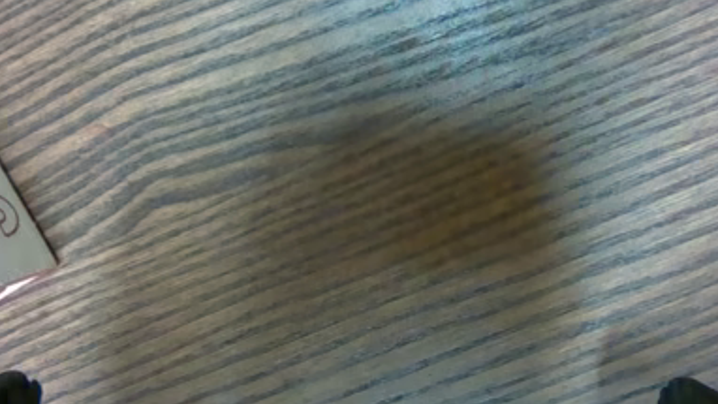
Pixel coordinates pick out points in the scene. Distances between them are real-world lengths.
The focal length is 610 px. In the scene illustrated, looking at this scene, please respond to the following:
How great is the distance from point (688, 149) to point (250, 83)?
0.09m

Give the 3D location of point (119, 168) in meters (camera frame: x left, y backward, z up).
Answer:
(0.052, -0.132, 0.007)

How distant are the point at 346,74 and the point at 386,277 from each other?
4.3cm

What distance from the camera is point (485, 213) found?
0.12m

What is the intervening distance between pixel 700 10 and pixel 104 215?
130 mm

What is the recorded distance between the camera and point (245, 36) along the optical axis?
0.13 m

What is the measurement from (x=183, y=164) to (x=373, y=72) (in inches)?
1.77

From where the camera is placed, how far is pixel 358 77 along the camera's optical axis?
4.91 inches

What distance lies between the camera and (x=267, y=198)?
12.9 centimetres

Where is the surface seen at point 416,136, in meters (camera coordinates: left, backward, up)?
(-0.012, -0.125, 0.014)

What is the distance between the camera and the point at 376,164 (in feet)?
0.41

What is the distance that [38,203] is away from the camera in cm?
13.5

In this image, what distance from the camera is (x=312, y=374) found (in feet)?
0.43

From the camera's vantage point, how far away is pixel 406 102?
124mm

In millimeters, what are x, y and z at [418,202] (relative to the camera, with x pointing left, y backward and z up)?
(-12, -126, 0)

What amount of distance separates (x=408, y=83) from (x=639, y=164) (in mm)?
49

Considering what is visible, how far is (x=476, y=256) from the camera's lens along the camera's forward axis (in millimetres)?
126

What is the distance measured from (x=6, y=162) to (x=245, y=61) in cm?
5.9
